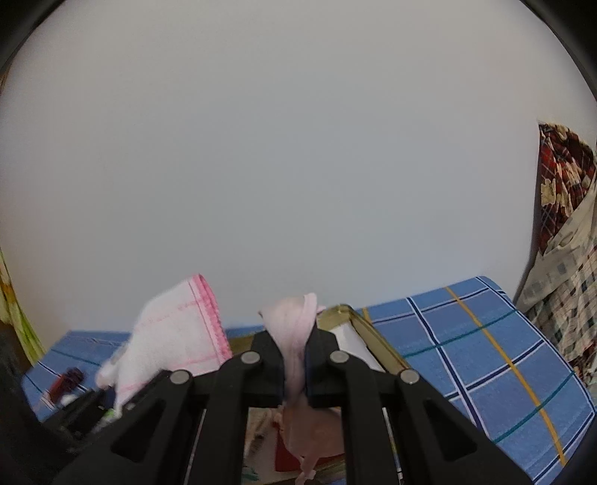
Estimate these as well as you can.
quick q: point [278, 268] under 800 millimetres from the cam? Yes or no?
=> Yes
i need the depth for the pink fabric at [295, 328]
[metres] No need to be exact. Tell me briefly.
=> The estimated depth of the pink fabric at [295, 328] from the camera is 0.10 metres.
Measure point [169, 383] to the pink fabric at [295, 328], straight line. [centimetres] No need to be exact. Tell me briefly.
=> Taking depth into account, point [169, 383] and the pink fabric at [295, 328] are 6 centimetres apart.
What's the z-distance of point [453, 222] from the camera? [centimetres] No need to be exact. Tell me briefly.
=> In this image, the depth of point [453, 222] is roughly 30 centimetres.
